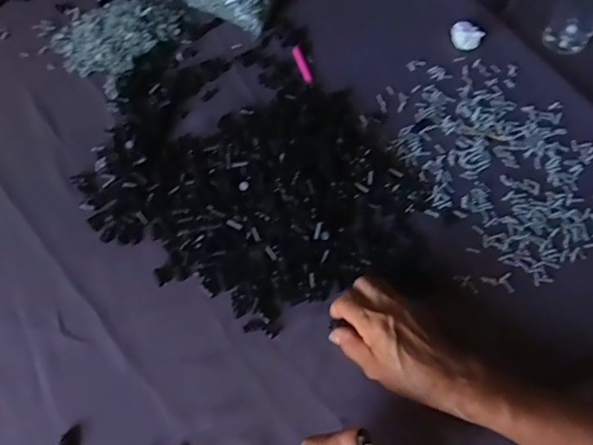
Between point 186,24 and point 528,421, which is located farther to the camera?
point 186,24

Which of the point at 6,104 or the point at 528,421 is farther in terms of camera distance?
the point at 6,104

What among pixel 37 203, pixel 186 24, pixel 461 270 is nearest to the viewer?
pixel 461 270

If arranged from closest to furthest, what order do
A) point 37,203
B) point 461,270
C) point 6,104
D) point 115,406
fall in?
point 115,406 → point 461,270 → point 37,203 → point 6,104

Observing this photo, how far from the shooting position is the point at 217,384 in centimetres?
42.6

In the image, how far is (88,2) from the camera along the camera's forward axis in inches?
27.99

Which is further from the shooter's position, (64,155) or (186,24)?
(186,24)

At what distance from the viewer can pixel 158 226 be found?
19.81 inches

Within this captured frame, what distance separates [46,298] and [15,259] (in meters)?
0.066

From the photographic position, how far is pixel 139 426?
40.7 cm

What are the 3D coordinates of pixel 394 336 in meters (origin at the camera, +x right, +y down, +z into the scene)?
(0.079, 0.092, 0.372)

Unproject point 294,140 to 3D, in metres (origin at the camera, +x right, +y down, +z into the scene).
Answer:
(-0.002, -0.092, 0.521)

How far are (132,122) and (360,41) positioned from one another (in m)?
0.343

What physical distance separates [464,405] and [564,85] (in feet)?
1.505

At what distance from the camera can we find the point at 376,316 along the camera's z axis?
0.380 m

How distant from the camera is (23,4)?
2.355 feet

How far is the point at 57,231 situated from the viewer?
20.11 inches

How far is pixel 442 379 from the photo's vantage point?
364 mm

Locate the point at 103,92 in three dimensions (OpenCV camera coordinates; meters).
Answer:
(-0.255, -0.171, 0.612)

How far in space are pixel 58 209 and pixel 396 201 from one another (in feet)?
1.250

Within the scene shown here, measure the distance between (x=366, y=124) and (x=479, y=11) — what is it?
0.275 metres

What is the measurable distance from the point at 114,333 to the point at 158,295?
0.054 metres

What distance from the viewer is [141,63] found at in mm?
636
